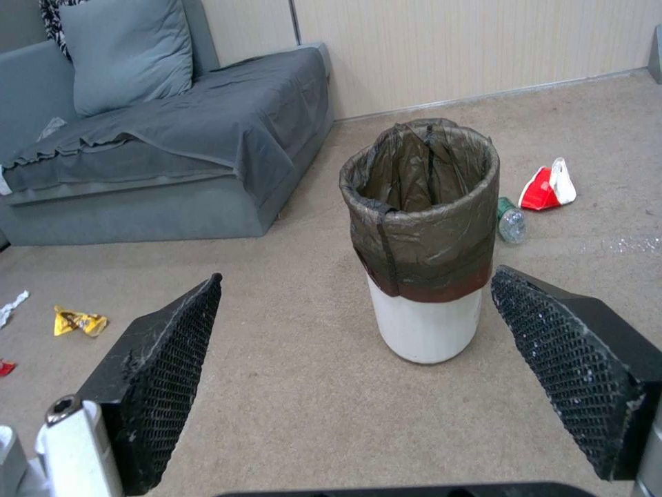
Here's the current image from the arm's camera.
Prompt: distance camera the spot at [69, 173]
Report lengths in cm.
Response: ~115 cm

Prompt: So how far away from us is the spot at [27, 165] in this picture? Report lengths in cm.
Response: ~119 cm

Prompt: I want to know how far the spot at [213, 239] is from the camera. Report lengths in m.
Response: ~1.16 m

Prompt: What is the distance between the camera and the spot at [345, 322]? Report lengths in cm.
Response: ~75 cm

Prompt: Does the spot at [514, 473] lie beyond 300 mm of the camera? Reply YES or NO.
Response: YES

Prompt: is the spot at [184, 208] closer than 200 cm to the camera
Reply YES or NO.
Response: YES

